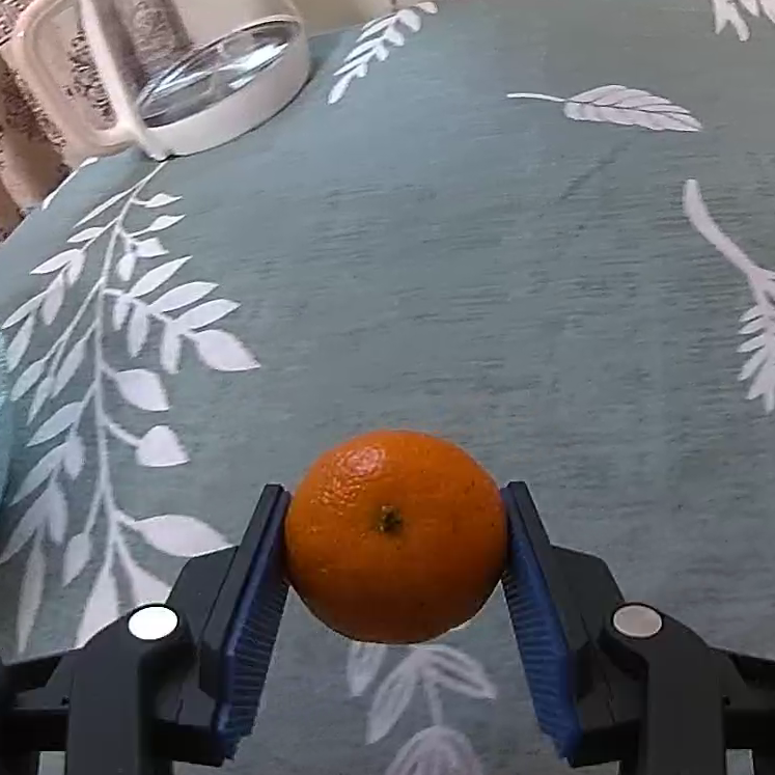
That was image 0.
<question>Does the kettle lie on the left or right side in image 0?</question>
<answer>left</answer>
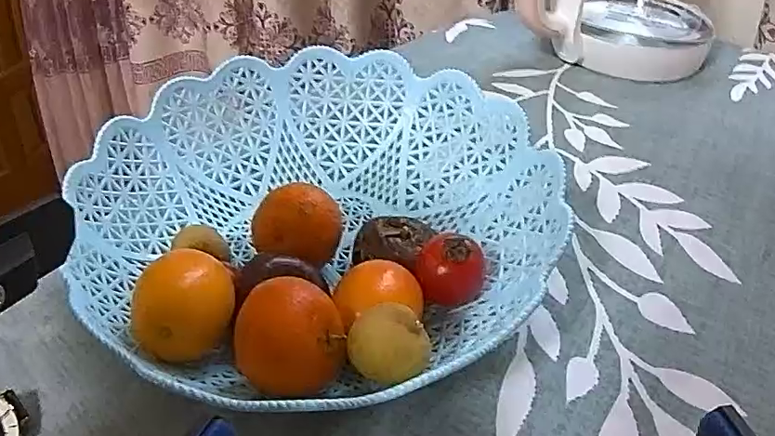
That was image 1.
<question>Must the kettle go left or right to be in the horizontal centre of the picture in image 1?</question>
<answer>left</answer>
